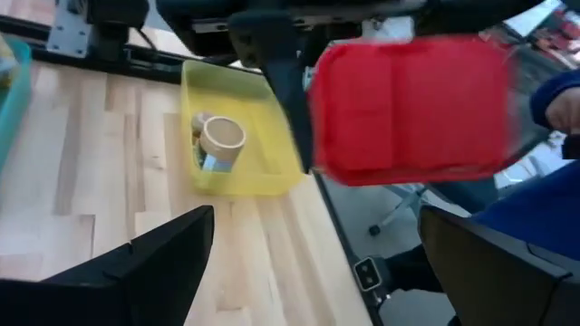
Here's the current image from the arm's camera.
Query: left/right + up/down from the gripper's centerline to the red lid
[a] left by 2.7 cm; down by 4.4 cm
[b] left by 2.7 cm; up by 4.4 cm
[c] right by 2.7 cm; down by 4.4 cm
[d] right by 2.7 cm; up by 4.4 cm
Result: d
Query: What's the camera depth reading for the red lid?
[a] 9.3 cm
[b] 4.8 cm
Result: a
